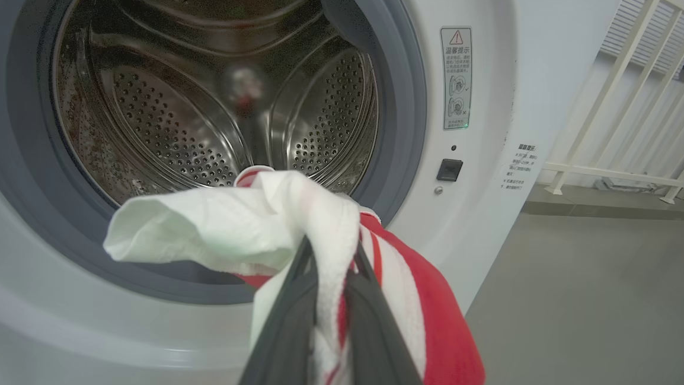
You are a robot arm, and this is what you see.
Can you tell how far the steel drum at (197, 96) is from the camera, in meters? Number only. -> 0.543
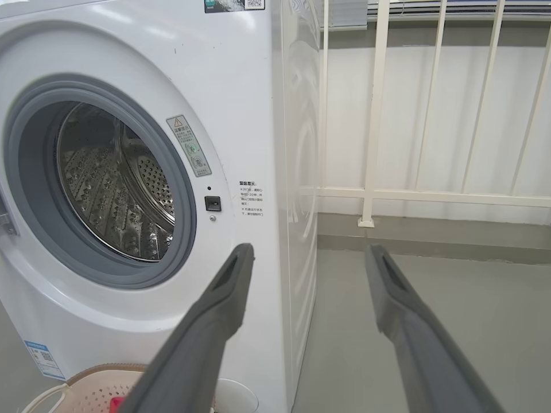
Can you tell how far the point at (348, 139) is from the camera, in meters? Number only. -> 1.307
